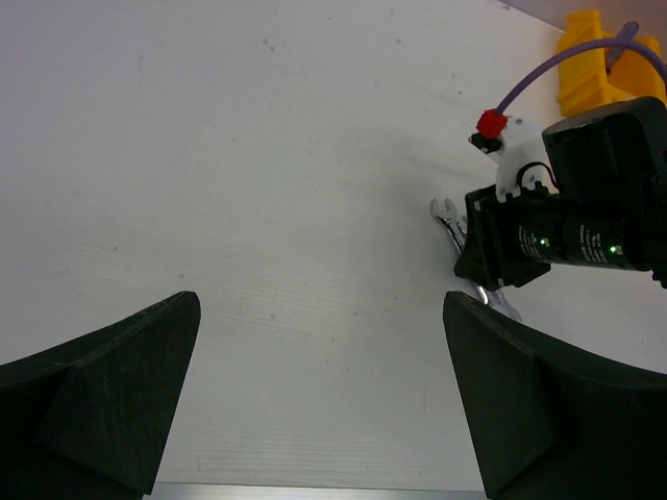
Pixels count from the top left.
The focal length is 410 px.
please estimate depth for the point at (109, 239)
(A) 27 inches
(B) 7 inches
(C) 14 inches
(C)
More than 30 inches between the camera and the point at (383, 119)?
(A) No
(B) Yes
(A)
So how far is the point at (285, 352) from the point at (109, 239)?
(A) 7 inches
(B) 14 inches
(A)
